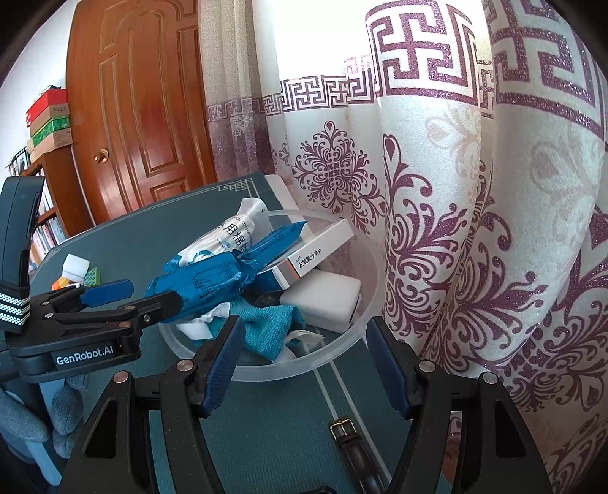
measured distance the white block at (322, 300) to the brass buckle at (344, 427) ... 10 centimetres
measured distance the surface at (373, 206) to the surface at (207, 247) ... 17 centimetres
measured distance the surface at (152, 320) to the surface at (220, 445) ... 10 centimetres
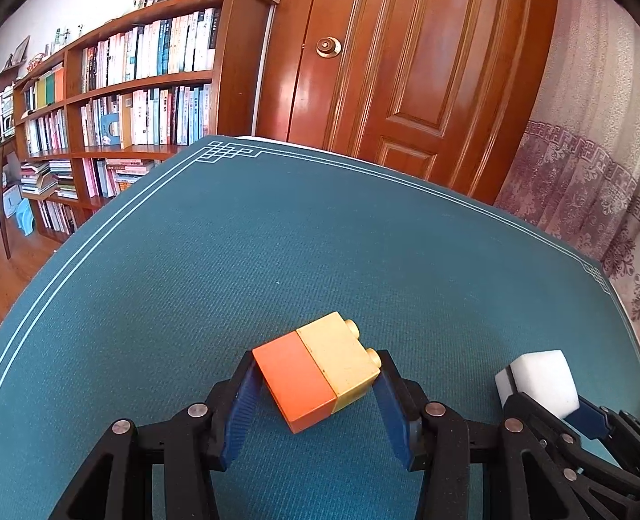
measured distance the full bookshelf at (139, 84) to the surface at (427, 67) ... 87 centimetres
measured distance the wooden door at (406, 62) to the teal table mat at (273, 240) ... 76 centimetres
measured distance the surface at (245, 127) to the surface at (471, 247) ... 78 centimetres
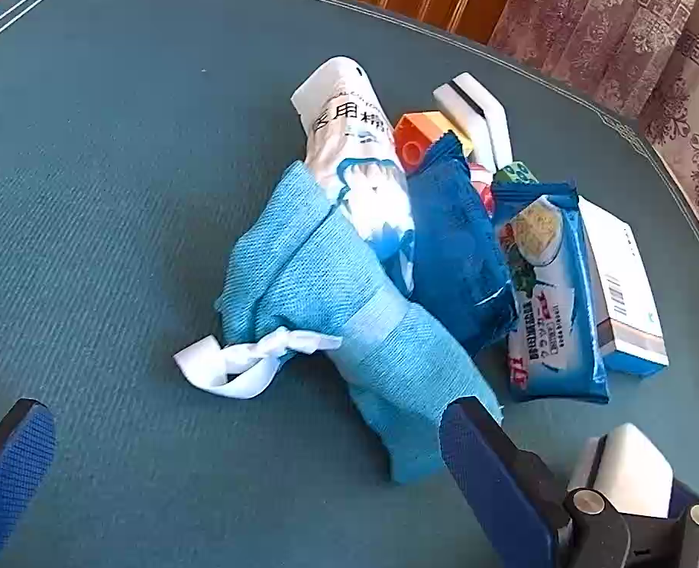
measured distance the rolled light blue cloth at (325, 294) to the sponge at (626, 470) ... 13 centimetres
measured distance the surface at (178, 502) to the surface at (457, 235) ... 15 centimetres
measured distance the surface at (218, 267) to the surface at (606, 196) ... 35 centimetres
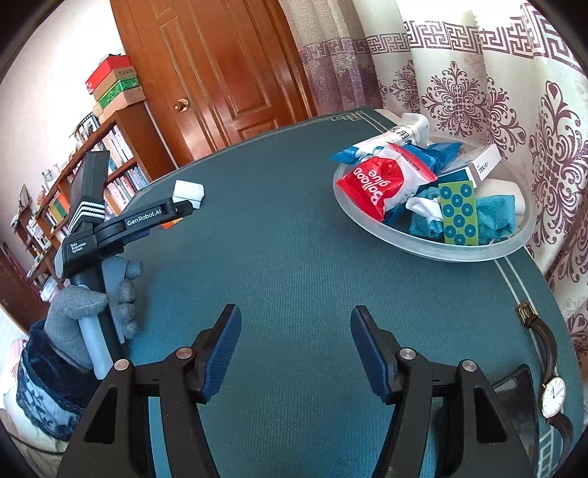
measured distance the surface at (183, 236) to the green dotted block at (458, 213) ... 34 centimetres
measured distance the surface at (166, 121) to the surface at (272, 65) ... 60 centimetres
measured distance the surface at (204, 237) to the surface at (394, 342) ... 27 centimetres
